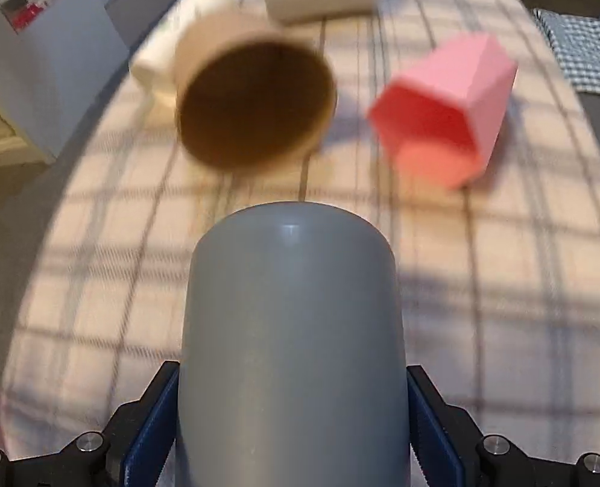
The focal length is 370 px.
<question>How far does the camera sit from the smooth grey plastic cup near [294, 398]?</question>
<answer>approx. 3.1in</answer>
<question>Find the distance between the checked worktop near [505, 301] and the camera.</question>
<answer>approx. 6.5in</answer>
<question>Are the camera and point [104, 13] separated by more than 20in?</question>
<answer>yes</answer>
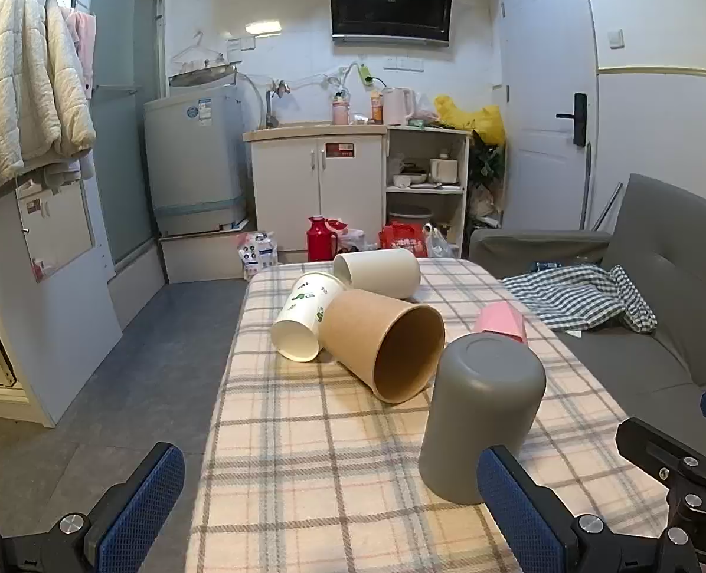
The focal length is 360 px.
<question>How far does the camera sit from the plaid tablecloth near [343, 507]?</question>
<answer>approx. 8.2in</answer>
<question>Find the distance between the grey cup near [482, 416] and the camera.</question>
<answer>approx. 7.1in</answer>
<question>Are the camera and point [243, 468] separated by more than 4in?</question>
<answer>yes</answer>
